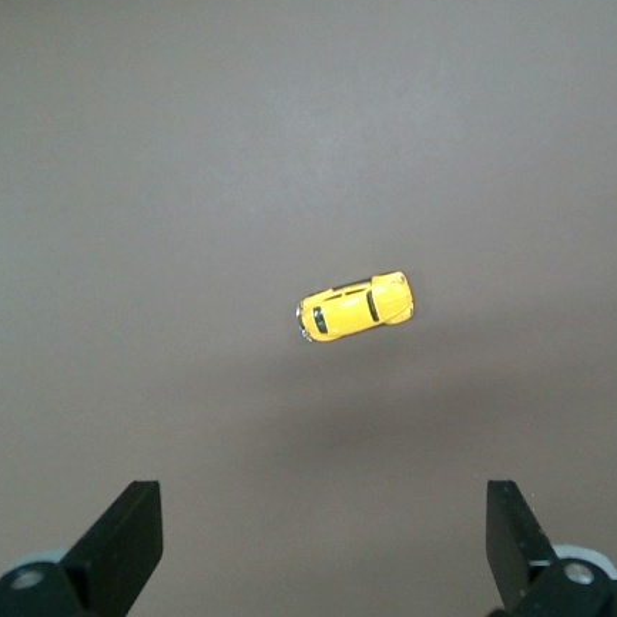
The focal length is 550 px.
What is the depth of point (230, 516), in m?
0.56
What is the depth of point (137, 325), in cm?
53.6
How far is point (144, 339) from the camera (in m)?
0.54
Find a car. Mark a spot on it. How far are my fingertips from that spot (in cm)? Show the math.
Where the fingertips would meet: pixel (326, 490), depth: about 16.4 cm
Car: pixel (332, 314), depth: about 50.4 cm
Ahead = object depth - fingertip depth = 50.4 - 16.4 = 34.0 cm
Right of the fingertips: about -1.5 cm
Down from the fingertips: about -3.2 cm
Straight-line distance = sqrt(ahead^2 + right^2 + down^2) = sqrt(34.0^2 + (-1.5)^2 + (-3.2)^2) = 34.2 cm
